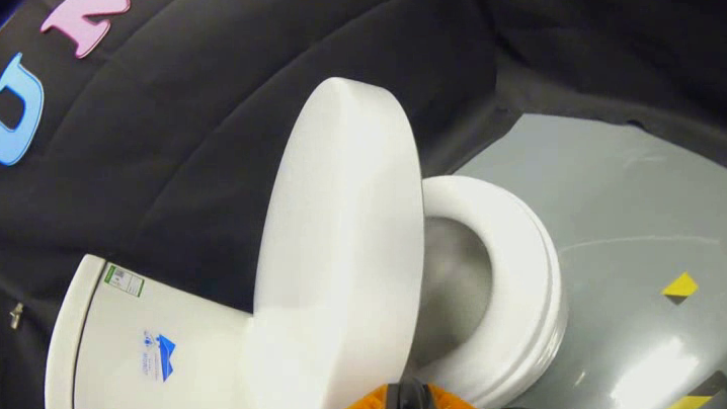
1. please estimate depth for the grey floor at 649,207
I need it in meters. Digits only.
0.490
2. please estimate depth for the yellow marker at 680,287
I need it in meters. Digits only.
0.364
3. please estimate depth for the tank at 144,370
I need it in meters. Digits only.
0.300
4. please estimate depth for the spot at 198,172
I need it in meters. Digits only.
0.745
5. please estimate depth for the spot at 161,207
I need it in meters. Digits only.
0.741
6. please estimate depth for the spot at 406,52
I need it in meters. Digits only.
0.775
